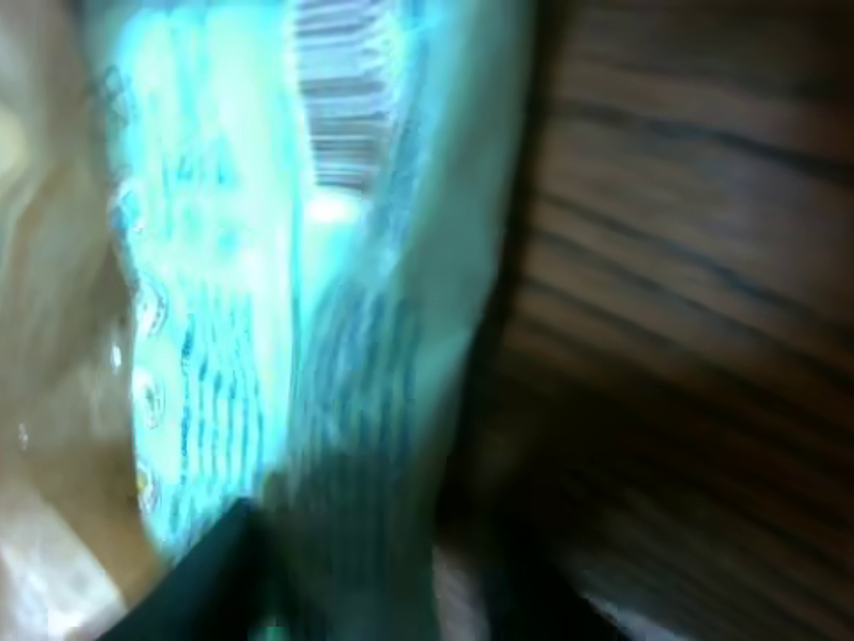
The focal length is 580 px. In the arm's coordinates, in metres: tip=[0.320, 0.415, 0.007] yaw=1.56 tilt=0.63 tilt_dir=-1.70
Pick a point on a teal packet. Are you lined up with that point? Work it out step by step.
Teal packet: pixel (285, 267)
Spot straight below the gripper: (383, 530)
Gap right in the picture: about -0.011 m
Gap up in the picture: about 0.045 m
Picture right, in the arm's axes = (cos(yaw), sin(yaw)) = (cos(1.56), sin(1.56)) = (0.011, 1.000)
Picture up, in the arm's axes = (-sin(yaw), cos(yaw)) = (-1.000, 0.011)
Move = gap right * picture right + gap up * picture up = -0.011 * (0.011, 1.000) + 0.045 * (-1.000, 0.011) = (-0.045, -0.011) m
Goal = tip + move = (0.320, 0.415) + (-0.045, -0.011) = (0.275, 0.404) m
Distance to move = sqrt((-0.045)^2 + (-0.011)^2) = 0.046 m
Lined up (within 0.02 m)? 0.046 >= 0.02, so no
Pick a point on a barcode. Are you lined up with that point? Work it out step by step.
Barcode: pixel (346, 89)
Spot straight below the gripper: (383, 530)
Gap right in the picture: about -0.002 m
Gap up in the picture: about 0.068 m
Picture right, in the arm's axes = (cos(yaw), sin(yaw)) = (cos(1.56), sin(1.56)) = (0.011, 1.000)
Picture up, in the arm's axes = (-sin(yaw), cos(yaw)) = (-1.000, 0.011)
Move = gap right * picture right + gap up * picture up = -0.002 * (0.011, 1.000) + 0.068 * (-1.000, 0.011) = (-0.068, -0.001) m
Goal = tip + move = (0.320, 0.415) + (-0.068, -0.001) = (0.252, 0.414) m
Distance to move = sqrt((-0.068)^2 + (-0.001)^2) = 0.068 m
Lined up (within 0.02 m)? 0.068 >= 0.02, so no
